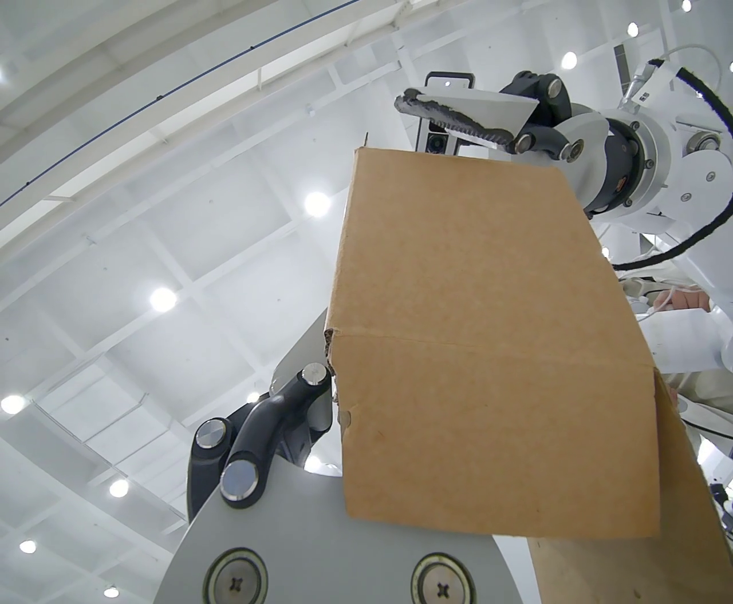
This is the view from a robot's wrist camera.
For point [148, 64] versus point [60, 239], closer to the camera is point [148, 64].
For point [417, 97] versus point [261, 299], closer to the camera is point [417, 97].
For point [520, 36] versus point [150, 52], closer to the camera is point [150, 52].
